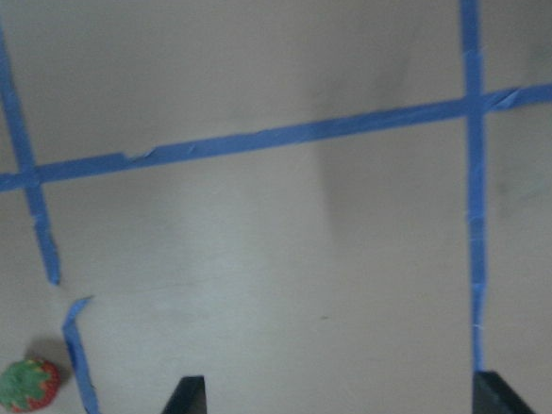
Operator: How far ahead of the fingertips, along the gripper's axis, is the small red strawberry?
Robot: 7.5 cm
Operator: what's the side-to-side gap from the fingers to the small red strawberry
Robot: left 16.3 cm
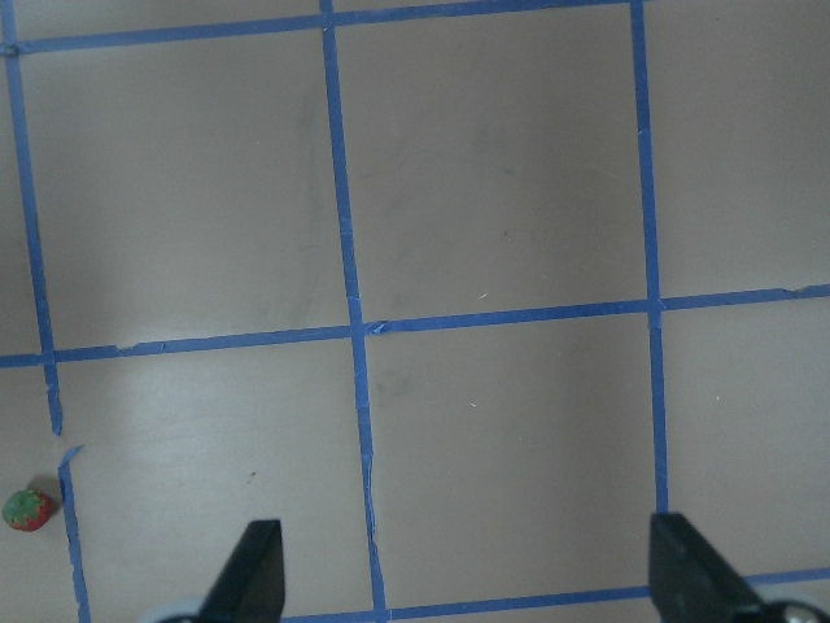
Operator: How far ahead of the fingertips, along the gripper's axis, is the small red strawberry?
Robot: 28.4 cm
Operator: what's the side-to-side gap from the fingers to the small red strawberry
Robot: left 31.1 cm
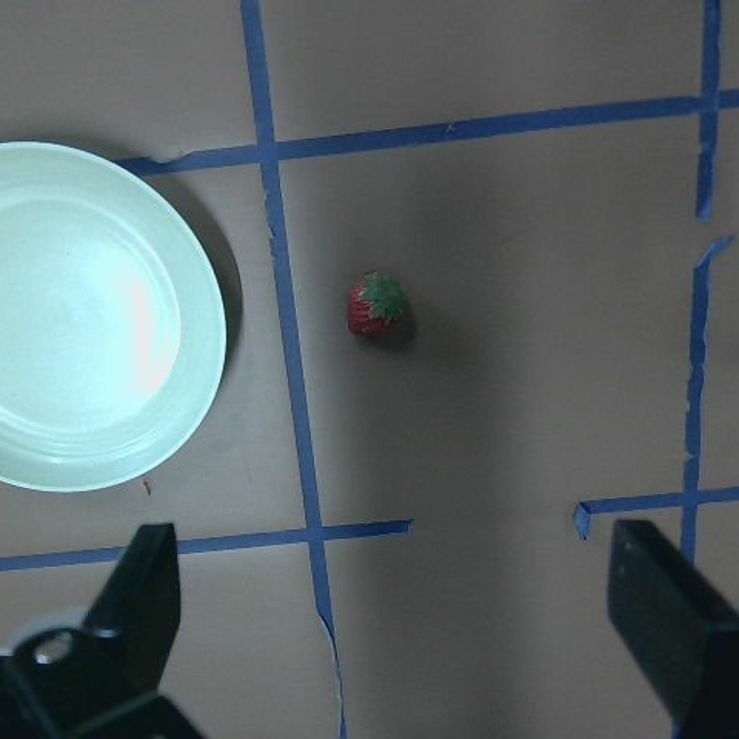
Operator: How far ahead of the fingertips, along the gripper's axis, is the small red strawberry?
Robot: 23.6 cm
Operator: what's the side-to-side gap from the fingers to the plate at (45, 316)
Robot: left 18.6 cm
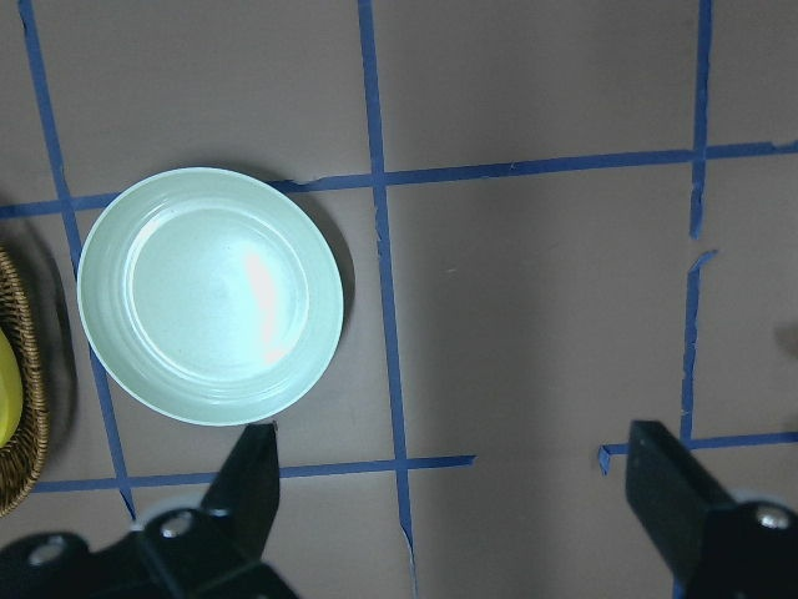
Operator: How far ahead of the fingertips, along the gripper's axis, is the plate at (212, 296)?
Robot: 28.9 cm
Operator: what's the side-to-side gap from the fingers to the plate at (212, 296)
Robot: left 16.9 cm
